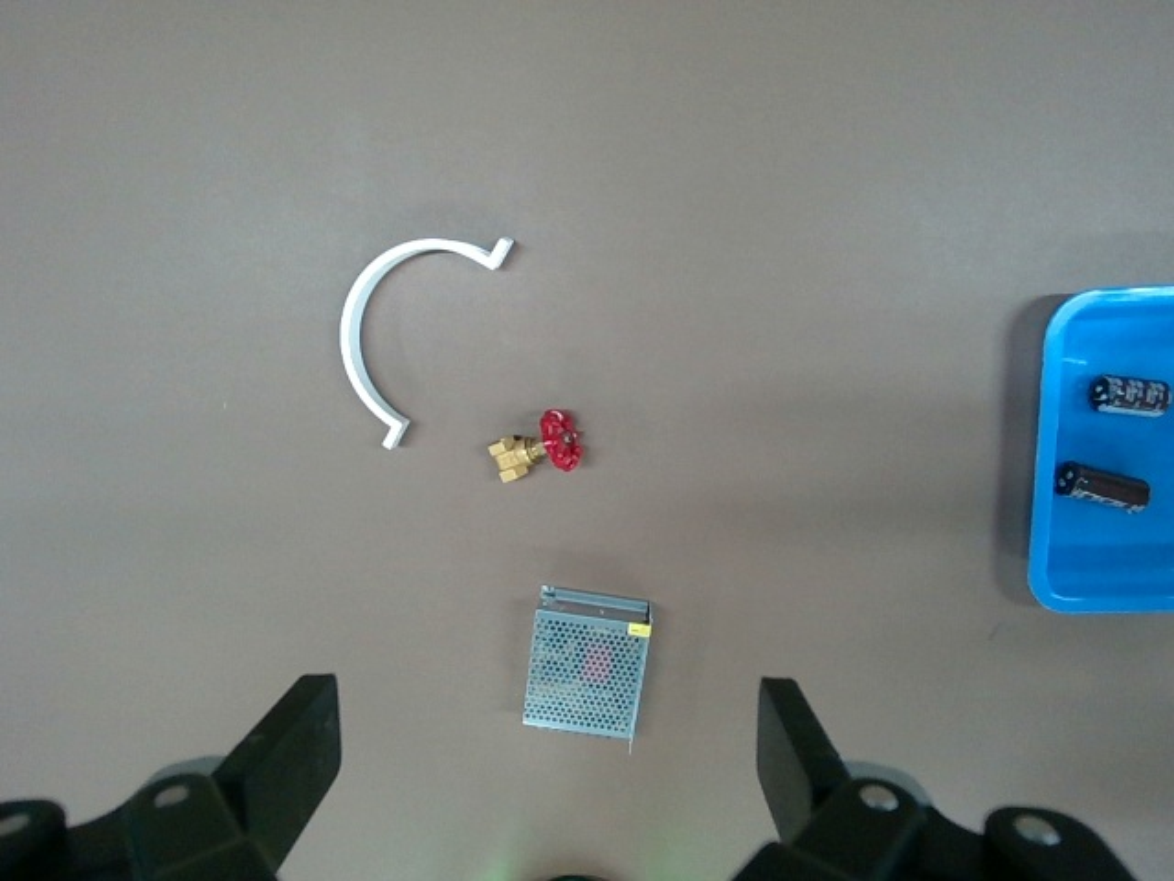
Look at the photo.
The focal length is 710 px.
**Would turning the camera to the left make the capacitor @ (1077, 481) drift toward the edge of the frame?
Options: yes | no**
yes

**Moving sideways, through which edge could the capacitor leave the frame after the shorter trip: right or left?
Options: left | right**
right

